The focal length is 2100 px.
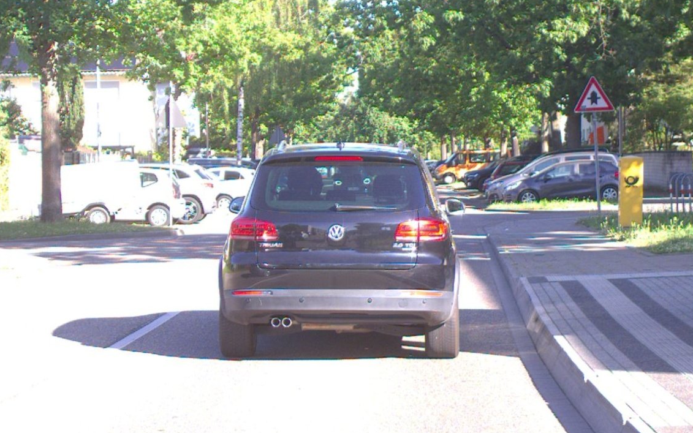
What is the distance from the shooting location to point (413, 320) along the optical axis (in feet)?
49.6

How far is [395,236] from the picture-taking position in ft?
49.5

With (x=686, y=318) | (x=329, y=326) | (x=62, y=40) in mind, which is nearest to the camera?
(x=329, y=326)

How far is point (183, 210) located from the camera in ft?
170

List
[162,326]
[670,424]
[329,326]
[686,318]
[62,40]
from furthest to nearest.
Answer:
[62,40]
[162,326]
[686,318]
[329,326]
[670,424]

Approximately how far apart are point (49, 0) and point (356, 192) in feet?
96.0

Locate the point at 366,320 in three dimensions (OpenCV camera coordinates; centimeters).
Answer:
(15, 74, 1510)

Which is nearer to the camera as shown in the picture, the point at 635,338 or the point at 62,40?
the point at 635,338

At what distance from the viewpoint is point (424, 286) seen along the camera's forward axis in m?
15.1

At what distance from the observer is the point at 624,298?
19974mm

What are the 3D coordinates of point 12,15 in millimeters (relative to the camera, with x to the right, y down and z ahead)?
(-6978, -4180, 43771)

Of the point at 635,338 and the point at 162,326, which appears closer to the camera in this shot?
the point at 635,338

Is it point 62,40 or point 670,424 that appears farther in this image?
point 62,40

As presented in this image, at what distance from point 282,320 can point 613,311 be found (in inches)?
173

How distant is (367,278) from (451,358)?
96 cm

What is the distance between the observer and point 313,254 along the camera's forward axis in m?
15.0

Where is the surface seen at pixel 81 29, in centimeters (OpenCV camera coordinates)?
(-542, -380, 4283)

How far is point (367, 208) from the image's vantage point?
1508 centimetres

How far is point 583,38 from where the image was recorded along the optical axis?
67480 millimetres

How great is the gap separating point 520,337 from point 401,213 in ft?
12.1

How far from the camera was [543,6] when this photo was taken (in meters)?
75.1

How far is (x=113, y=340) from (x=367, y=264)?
137 inches

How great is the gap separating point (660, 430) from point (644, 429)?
18 cm
